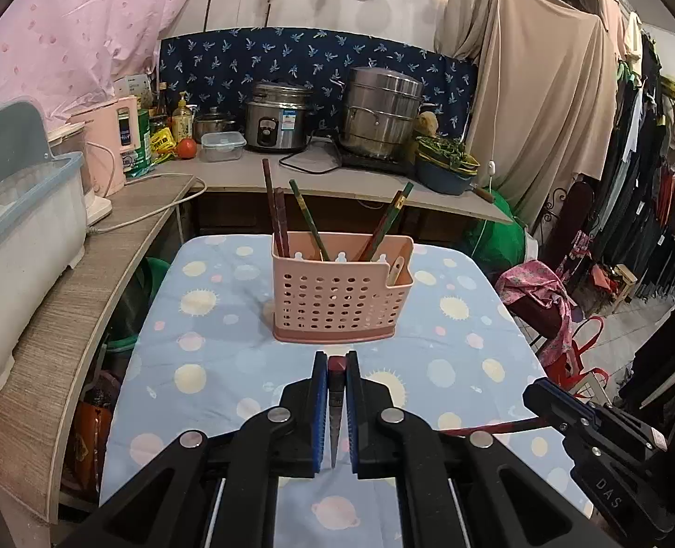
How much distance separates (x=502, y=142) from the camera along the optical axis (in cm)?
111.6

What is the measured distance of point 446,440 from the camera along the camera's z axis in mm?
65

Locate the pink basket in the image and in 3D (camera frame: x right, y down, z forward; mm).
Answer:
(341, 289), at (5, 19, 349)

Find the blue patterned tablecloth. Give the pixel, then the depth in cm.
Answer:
(223, 336), 38.7 cm

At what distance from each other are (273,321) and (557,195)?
1566 mm

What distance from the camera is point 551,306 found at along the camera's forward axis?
3.315 feet

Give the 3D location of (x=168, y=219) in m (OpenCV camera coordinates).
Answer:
(-0.470, -0.155, 0.694)

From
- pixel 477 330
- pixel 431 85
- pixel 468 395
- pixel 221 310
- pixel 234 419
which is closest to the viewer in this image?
pixel 234 419

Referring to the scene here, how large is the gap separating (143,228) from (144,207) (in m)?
0.098

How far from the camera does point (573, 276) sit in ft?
3.963

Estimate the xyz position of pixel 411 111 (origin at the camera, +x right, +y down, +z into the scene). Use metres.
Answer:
(0.255, -0.562, 0.852)

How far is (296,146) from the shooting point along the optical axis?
3.210 ft

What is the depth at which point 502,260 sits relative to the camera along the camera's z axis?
107.7 cm

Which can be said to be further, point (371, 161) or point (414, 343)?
point (371, 161)

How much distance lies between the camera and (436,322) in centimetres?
47.0

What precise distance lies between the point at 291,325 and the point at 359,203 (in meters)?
0.600

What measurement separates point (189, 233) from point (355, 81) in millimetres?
755

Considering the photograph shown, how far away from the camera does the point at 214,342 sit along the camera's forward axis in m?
0.375
